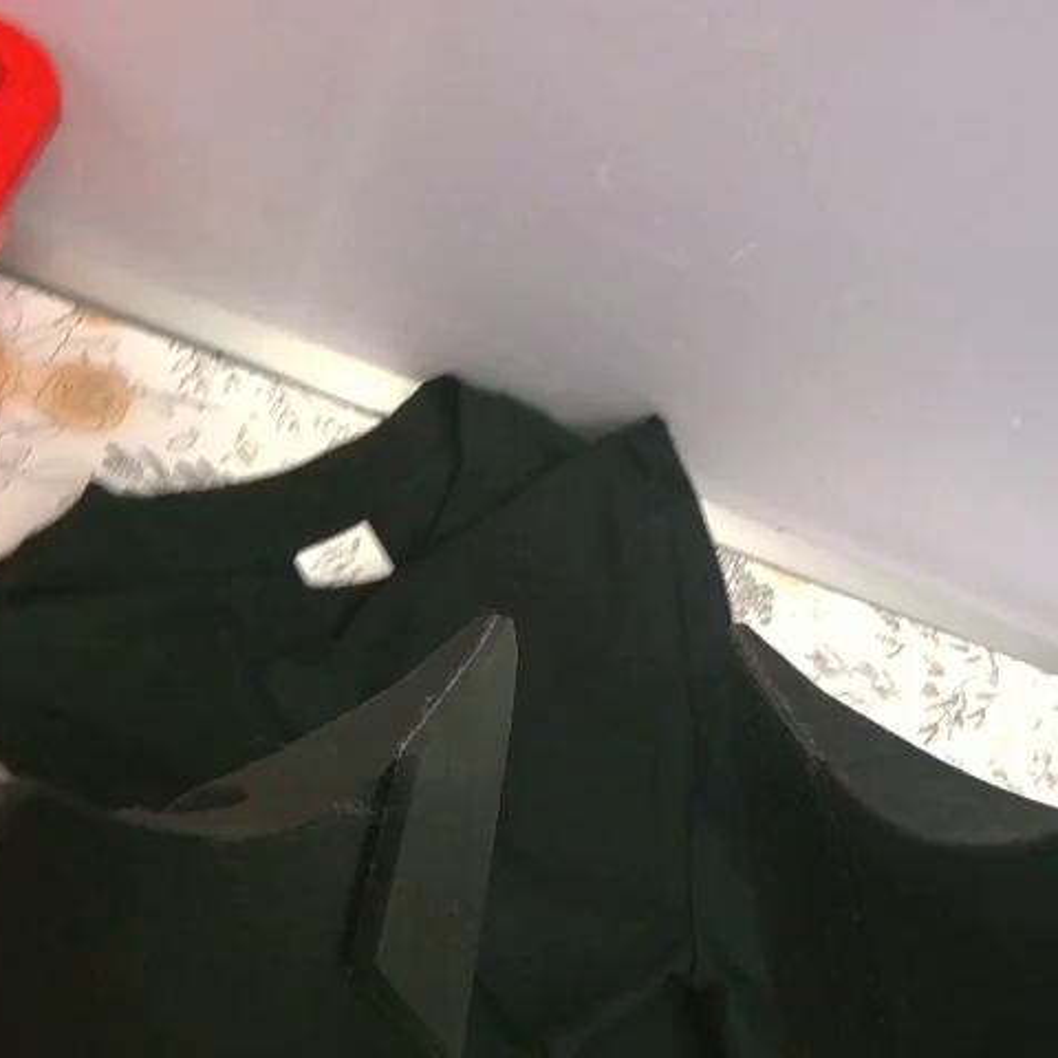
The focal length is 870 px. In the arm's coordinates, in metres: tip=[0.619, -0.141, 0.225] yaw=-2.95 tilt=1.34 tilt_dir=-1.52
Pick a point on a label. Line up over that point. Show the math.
Label: at (344, 560)
Going straight down, the gripper lands at: (335, 779)
Gap right in the picture: about -0.007 m
Gap up in the picture: about 0.081 m
Picture right, in the arm's axes = (cos(yaw), sin(yaw)) = (cos(-2.95), sin(-2.95)) = (-0.982, -0.190)
Picture up, in the arm's axes = (-sin(yaw), cos(yaw)) = (0.190, -0.982)
Move = gap right * picture right + gap up * picture up = -0.007 * (-0.982, -0.190) + 0.081 * (0.190, -0.982) = (0.022, -0.078) m
Goal = tip + move = (0.619, -0.141) + (0.022, -0.078) = (0.641, -0.219) m
Length of the move = sqrt(0.022^2 + (-0.078)^2) = 0.081 m
Already lined up (within 0.02 m)? 0.081 >= 0.02, so no
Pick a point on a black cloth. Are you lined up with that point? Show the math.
Black cloth: at (148, 644)
Going straight down, the gripper lands at: (335, 779)
Gap right in the picture: about -0.066 m
Gap up in the picture: about 0.038 m
Picture right, in the arm's axes = (cos(yaw), sin(yaw)) = (cos(-2.95), sin(-2.95)) = (-0.982, -0.190)
Picture up, in the arm's axes = (-sin(yaw), cos(yaw)) = (0.190, -0.982)
Move = gap right * picture right + gap up * picture up = -0.066 * (-0.982, -0.190) + 0.038 * (0.190, -0.982) = (0.072, -0.025) m
Goal = tip + move = (0.619, -0.141) + (0.072, -0.025) = (0.691, -0.166) m
Length of the move = sqrt(0.072^2 + (-0.025)^2) = 0.076 m
Lined up (within 0.02 m)? 0.076 >= 0.02, so no
